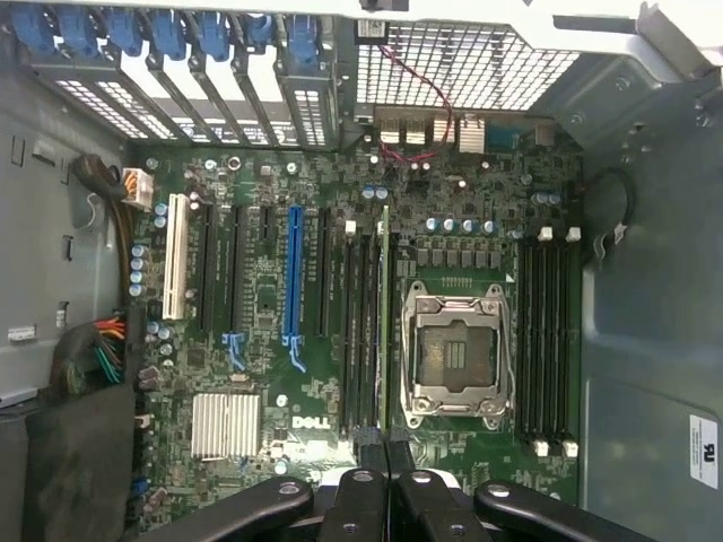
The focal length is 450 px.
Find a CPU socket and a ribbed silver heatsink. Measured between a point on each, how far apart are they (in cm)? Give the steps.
CPU socket: pixel (456, 357), depth ≈ 31.4 cm
Ribbed silver heatsink: pixel (225, 425), depth ≈ 30.3 cm
Difference across the image ≈ 16.6 cm
Depth difference = 31.4 - 30.3 = 1.1 cm
Total distance = √(difference across the image² + depth difference²) = √(16.6² + 1.1²) = 16.6 cm
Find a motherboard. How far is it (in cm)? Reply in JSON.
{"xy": [191, 361], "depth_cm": 31.1}
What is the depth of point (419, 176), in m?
0.322
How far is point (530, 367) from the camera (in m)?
0.316
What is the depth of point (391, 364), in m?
0.314
